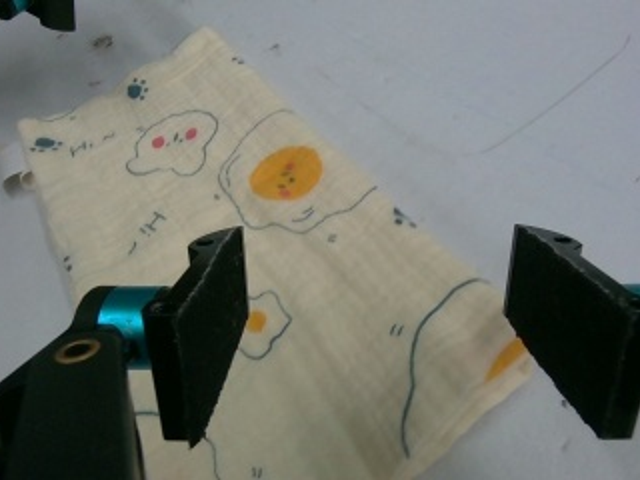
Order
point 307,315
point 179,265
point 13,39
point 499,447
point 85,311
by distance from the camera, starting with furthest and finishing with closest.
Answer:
point 13,39
point 179,265
point 307,315
point 499,447
point 85,311

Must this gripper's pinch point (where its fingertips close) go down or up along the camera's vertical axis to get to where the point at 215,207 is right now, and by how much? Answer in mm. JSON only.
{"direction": "up", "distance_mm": 23}

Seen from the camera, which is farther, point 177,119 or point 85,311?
point 177,119

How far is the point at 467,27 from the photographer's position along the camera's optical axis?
0.864 ft

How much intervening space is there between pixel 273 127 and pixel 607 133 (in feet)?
0.55

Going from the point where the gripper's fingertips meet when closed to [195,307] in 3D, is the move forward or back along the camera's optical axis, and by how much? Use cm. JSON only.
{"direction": "back", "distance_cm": 3.6}

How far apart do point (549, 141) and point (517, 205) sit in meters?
0.04

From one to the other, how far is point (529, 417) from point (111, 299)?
0.439ft

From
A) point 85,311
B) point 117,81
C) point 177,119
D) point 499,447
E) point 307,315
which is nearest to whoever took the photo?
point 85,311

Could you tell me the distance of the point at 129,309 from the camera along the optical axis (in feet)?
0.25

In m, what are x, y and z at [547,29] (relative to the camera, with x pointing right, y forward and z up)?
(0.132, 0.247, 0.123)

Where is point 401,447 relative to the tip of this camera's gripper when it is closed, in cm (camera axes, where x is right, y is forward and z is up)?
(1.6, 3.4, -6.4)

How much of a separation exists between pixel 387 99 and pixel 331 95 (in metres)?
0.03

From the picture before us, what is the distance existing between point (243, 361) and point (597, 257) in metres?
0.15

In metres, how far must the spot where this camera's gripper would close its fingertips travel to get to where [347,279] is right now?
0.07

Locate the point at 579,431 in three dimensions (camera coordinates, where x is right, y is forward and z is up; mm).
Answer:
(84, 137, -62)

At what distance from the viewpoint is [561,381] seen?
0.267 feet

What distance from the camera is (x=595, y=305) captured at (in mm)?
72

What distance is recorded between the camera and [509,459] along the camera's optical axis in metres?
0.14

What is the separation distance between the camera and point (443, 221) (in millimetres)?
192

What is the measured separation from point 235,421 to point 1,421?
0.11 metres

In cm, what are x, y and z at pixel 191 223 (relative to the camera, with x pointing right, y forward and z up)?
(-6.5, 22.2, 0.9)

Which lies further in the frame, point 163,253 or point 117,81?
point 117,81

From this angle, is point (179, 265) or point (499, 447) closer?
point (499, 447)

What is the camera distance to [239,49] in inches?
11.92

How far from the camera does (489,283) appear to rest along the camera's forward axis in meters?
0.17

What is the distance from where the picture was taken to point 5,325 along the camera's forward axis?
0.701 feet
